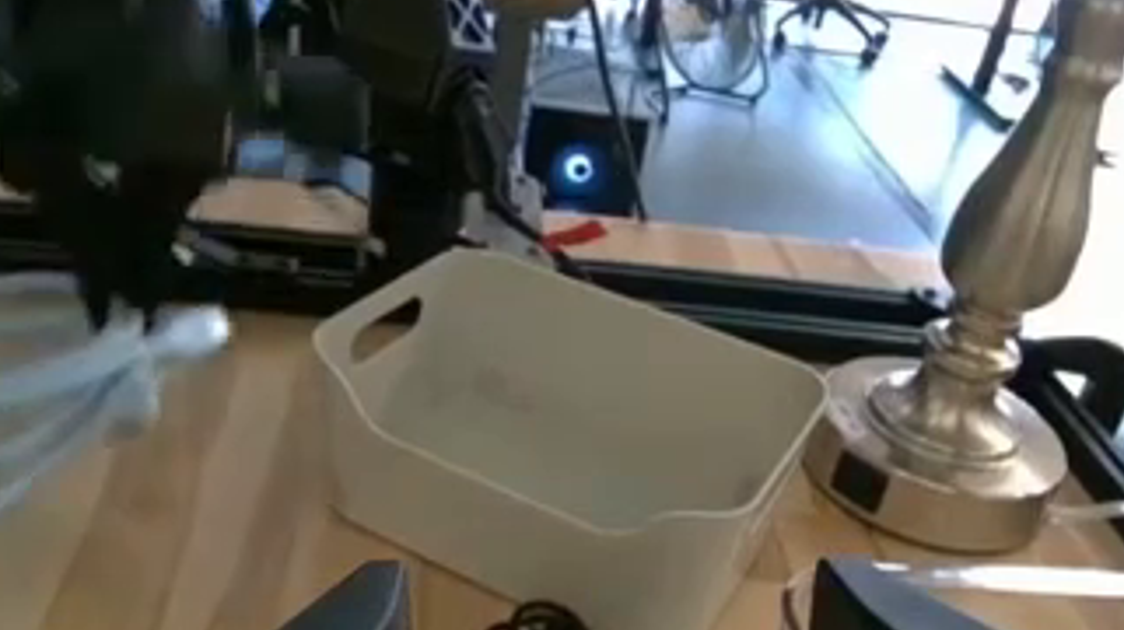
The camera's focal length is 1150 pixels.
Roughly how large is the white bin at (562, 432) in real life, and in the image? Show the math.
Physical span ~ 20.0 cm
Edge pixels: (321, 328), (760, 530)
Apparent span = sqrt((760 - 321)**2 + (530 - 328)**2) = 483 px
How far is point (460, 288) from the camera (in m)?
0.556
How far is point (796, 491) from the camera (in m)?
0.568
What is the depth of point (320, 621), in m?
0.090
